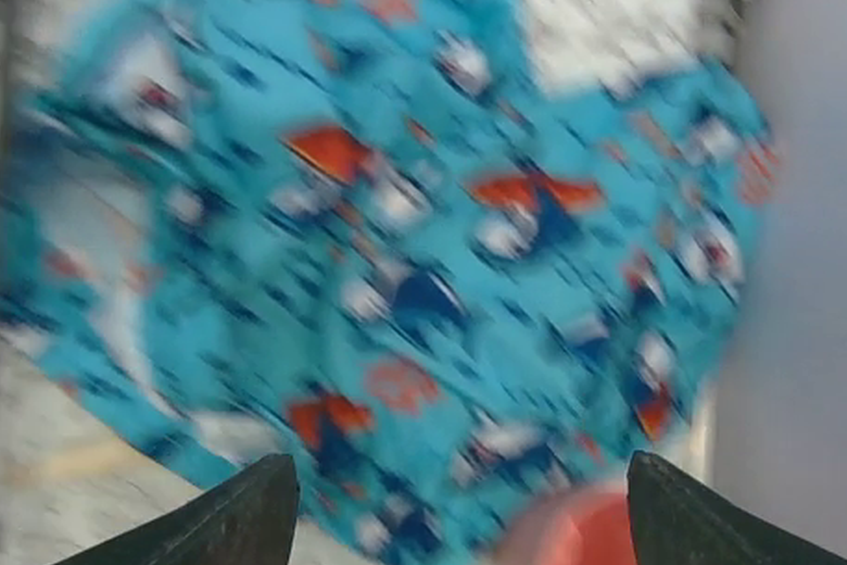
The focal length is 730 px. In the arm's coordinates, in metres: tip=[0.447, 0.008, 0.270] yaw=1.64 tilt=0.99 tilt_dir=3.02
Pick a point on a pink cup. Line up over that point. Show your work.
Pink cup: pixel (568, 560)
Spot straight below the gripper: (337, 453)
Offset right in the picture ≈ 0.102 m
Offset up in the picture ≈ -0.049 m
Picture right, in the arm's axes = (cos(yaw), sin(yaw)) = (cos(1.64), sin(1.64)) = (-0.069, 0.998)
Picture up, in the arm's axes = (-sin(yaw), cos(yaw)) = (-0.998, -0.069)
Move = offset right × picture right + offset up × picture up = 0.102 × (-0.069, 0.998) + (-0.049) × (-0.998, -0.069) = (0.042, 0.105) m
Target = tip + move = (0.447, 0.008) + (0.042, 0.105) = (0.489, 0.113) m
Length of the move = √(0.042² + 0.105²) = 0.113 m
Lined up to begin with (within 0.02 m)? 0.113 ≥ 0.02, so no
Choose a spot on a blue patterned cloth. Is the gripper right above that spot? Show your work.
Blue patterned cloth: pixel (308, 226)
Spot straight below the gripper: (337, 453)
Offset right in the picture ≈ -0.020 m
Offset up in the picture ≈ 0.109 m
Picture right, in the arm's axes = (cos(yaw), sin(yaw)) = (cos(1.64), sin(1.64)) = (-0.069, 0.998)
Picture up, in the arm's axes = (-sin(yaw), cos(yaw)) = (-0.998, -0.069)
Move = offset right × picture right + offset up × picture up = -0.020 × (-0.069, 0.998) + 0.109 × (-0.998, -0.069) = (-0.107, -0.027) m
Target = tip + move = (0.447, 0.008) + (-0.107, -0.027) = (0.340, -0.019) m
Length of the move = √((-0.107)² + (-0.027)²) = 0.110 m
Lined up (within 0.02 m)? 0.110 ≥ 0.02, so no
